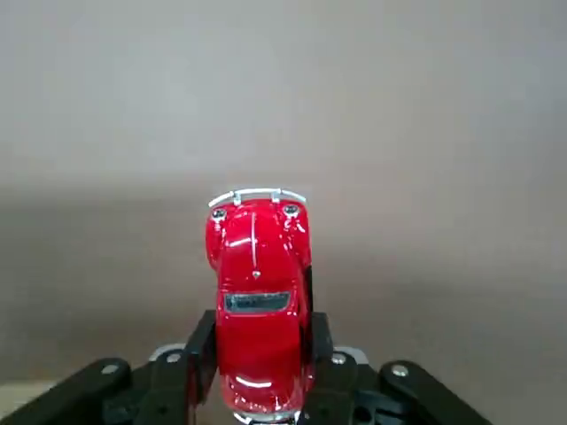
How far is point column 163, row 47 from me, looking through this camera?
Somewhere near 36.8 cm.

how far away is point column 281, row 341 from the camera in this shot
The depth is 13.1 cm.

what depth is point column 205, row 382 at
Looks like 12.1 cm.

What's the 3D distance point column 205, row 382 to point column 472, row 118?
Looks like 36.5 cm.

